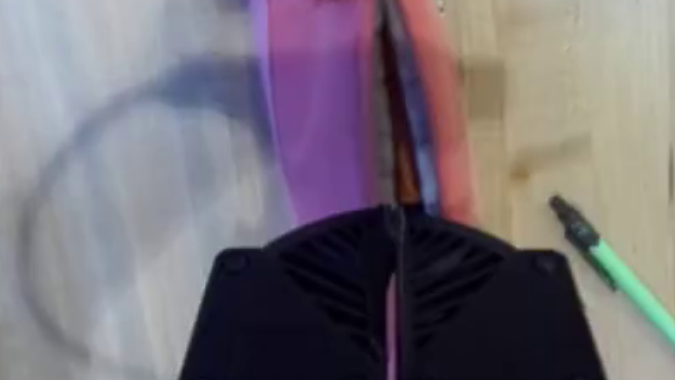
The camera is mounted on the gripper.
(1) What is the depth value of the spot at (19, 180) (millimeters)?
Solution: Close to 307 mm.
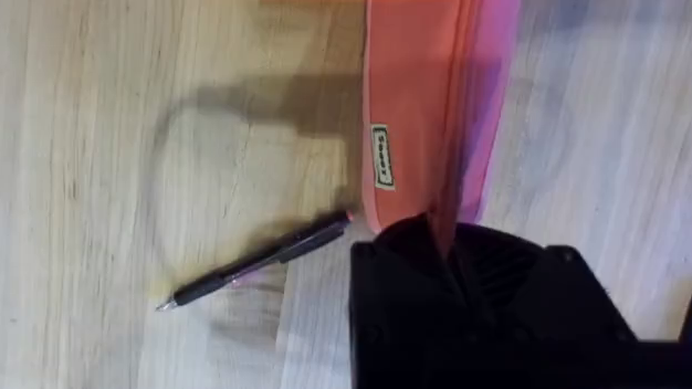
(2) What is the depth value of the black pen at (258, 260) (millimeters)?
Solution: Close to 269 mm.
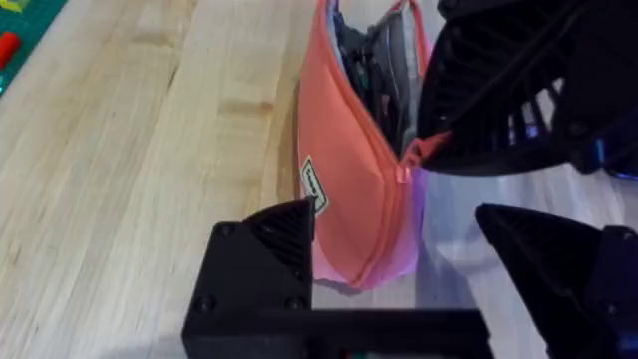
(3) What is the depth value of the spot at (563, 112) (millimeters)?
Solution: Close to 117 mm.
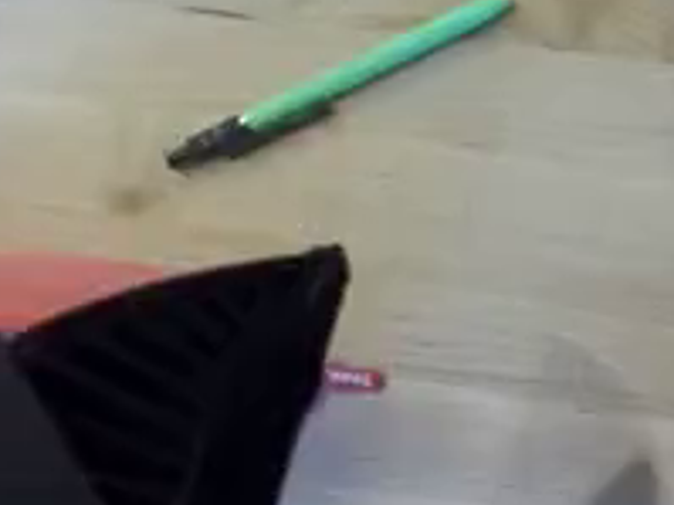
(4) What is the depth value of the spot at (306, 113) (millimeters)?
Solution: Close to 495 mm.
